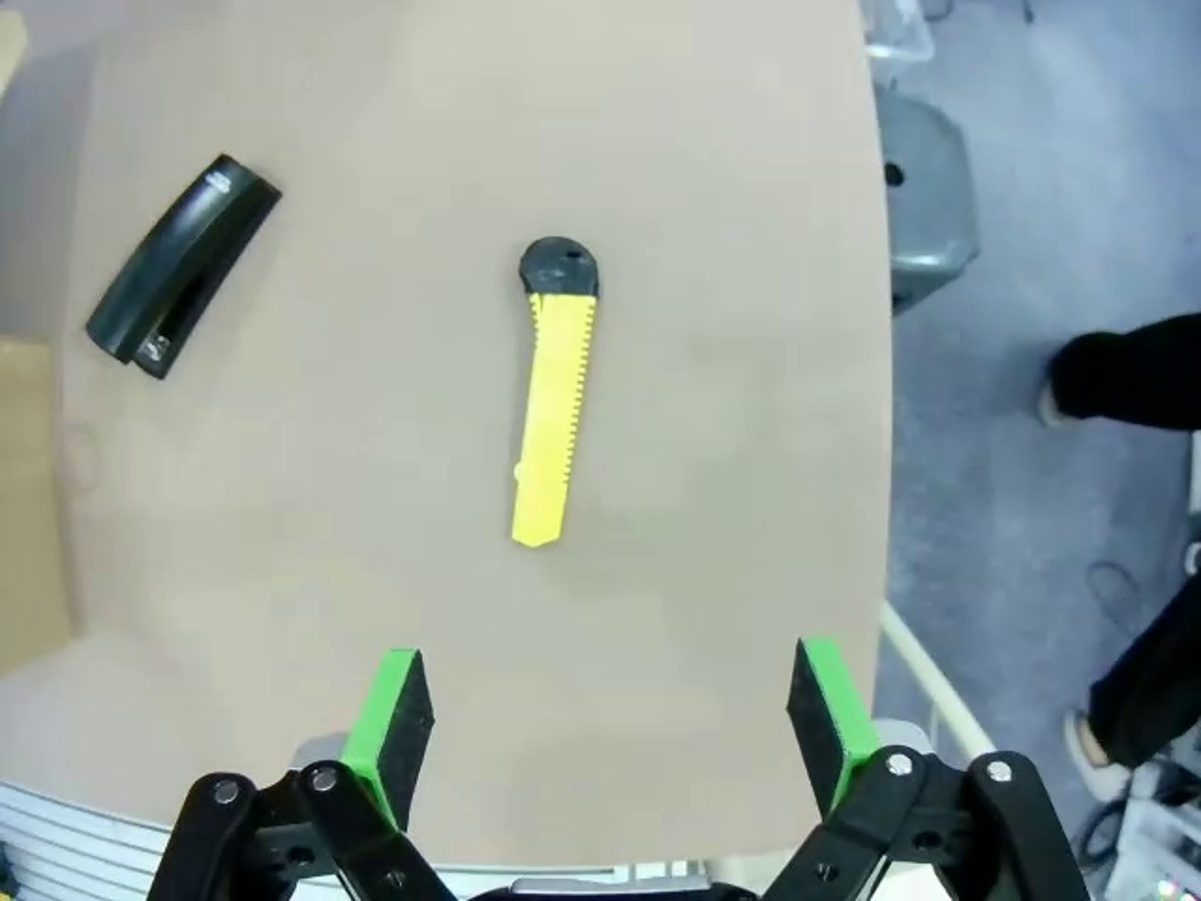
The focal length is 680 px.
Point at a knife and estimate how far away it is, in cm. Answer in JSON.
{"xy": [548, 398], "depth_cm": 31.4}
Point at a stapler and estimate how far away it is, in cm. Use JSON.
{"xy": [181, 263], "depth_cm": 26.7}
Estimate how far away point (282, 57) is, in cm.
30.2
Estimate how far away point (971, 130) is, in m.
1.187
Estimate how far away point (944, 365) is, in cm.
121.6
